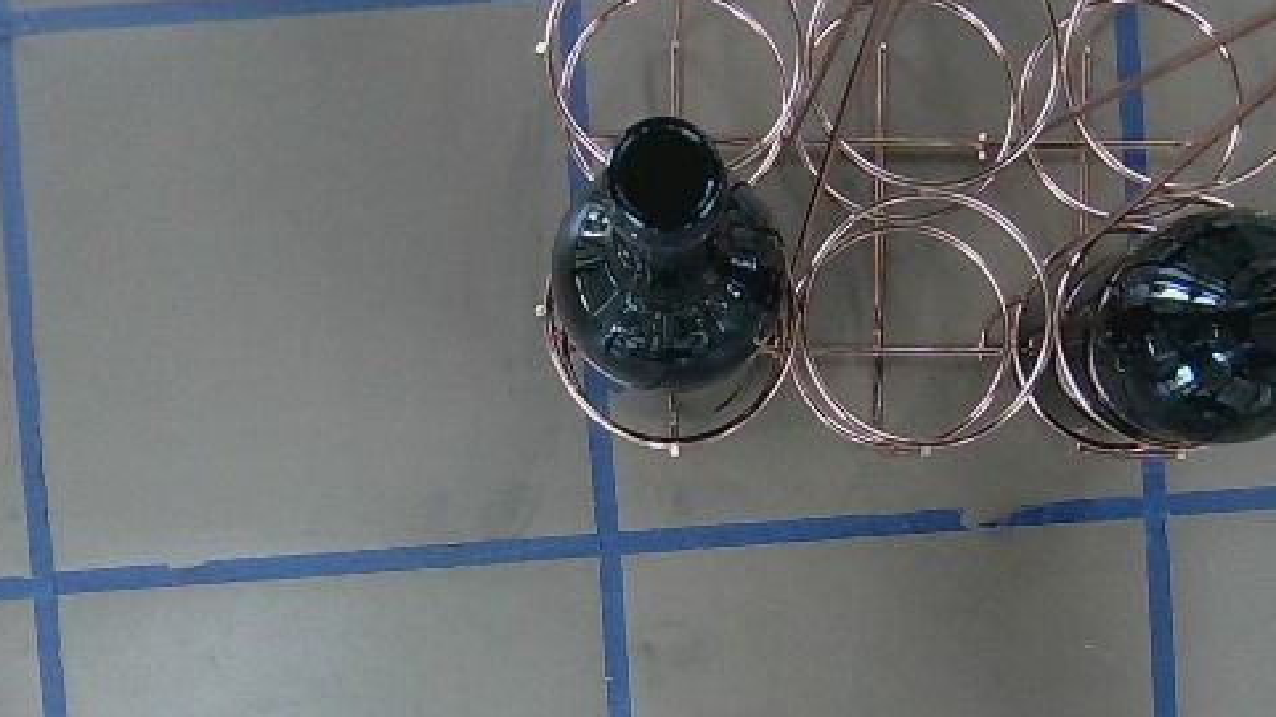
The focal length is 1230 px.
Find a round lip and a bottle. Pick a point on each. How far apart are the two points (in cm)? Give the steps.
Round lip: at (677, 131), depth ~ 27.3 cm
Bottle: at (669, 256), depth ~ 29.9 cm
Offset in the image plane ~ 2.2 cm
Depth offset = 29.9 - 27.3 = 2.6 cm
Straight-line distance = sqrt(offset in the image plane**2 + depth offset**2) = sqrt(2.2**2 + 2.6**2) = 3.4 cm
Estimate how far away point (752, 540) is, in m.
0.53
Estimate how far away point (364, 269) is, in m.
0.53
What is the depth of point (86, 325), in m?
0.53
